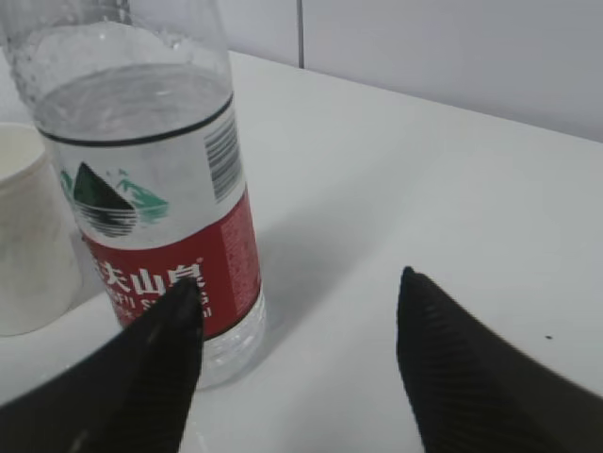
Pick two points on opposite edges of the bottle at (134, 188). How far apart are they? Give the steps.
True span ≈ 5.6 cm
Endpoints: (68, 199), (243, 172)
Span in pixels = sqrt((243 - 68)^2 + (199 - 172)^2) = 177 px
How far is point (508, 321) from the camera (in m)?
0.226
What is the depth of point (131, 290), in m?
0.162
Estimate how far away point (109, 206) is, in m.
0.141
